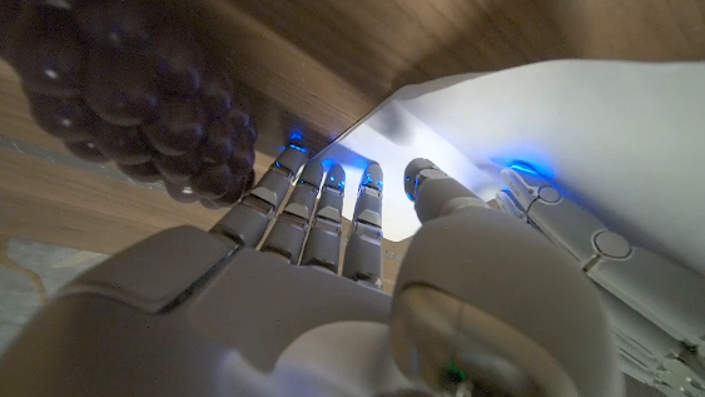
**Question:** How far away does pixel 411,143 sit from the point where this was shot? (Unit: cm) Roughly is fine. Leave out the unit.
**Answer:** 16

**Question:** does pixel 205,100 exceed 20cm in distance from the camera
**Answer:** No.

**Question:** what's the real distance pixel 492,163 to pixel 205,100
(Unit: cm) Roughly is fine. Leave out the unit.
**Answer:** 16

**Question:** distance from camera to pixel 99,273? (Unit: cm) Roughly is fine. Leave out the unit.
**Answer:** 6

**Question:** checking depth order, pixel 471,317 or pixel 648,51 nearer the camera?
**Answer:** pixel 471,317

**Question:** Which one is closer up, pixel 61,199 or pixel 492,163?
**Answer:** pixel 492,163

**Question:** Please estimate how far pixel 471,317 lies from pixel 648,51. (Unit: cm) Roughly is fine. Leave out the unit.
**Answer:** 15

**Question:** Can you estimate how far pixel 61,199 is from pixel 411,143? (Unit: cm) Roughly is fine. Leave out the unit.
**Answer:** 31

